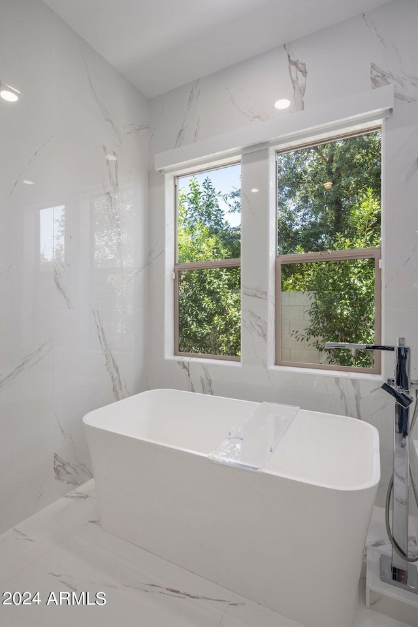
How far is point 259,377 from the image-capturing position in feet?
8.12

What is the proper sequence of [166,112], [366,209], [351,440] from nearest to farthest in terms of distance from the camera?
[351,440] → [366,209] → [166,112]

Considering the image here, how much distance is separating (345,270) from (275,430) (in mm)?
1219

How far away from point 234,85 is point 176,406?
8.19 ft

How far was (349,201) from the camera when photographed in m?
2.32

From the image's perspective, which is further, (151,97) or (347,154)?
(151,97)

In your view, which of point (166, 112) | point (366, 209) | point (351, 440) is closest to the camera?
point (351, 440)

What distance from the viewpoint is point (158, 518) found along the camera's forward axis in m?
1.68

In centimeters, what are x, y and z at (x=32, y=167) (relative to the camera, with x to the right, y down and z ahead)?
(-107, -89, 204)

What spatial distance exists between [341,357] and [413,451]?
693 mm

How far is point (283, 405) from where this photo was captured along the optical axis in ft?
7.26

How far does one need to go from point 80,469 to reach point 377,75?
3276 millimetres

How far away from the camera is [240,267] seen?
8.89 ft

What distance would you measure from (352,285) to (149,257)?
1701 millimetres

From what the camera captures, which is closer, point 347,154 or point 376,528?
point 376,528

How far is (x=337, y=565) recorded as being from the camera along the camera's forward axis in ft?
4.17

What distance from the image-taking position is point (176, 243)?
3.06 m

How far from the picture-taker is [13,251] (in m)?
1.93

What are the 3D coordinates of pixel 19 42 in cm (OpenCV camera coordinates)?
(-110, -157, 195)

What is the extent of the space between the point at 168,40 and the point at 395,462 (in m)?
2.94

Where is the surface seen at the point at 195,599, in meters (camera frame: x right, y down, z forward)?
(-0.06, 1.25, 1.47)

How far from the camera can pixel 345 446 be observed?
192 cm

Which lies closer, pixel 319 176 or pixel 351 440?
pixel 351 440
